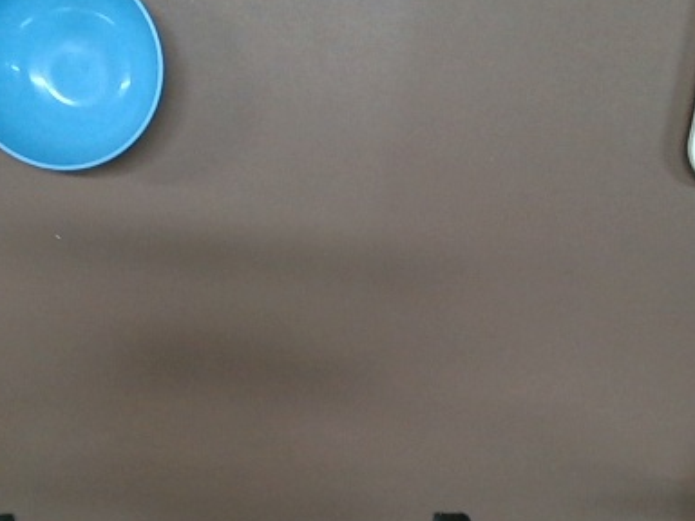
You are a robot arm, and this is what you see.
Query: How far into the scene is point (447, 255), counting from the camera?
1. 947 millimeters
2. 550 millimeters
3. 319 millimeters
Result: 2
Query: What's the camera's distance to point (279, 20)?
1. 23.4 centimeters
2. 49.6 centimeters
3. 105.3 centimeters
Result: 2
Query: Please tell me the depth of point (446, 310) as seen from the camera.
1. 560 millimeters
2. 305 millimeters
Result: 1
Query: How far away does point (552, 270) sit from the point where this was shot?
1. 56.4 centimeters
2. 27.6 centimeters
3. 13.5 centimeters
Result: 1
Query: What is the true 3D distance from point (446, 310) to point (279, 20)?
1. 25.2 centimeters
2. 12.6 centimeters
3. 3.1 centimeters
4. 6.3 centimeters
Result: 1
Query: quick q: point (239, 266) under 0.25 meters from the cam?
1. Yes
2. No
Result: 2
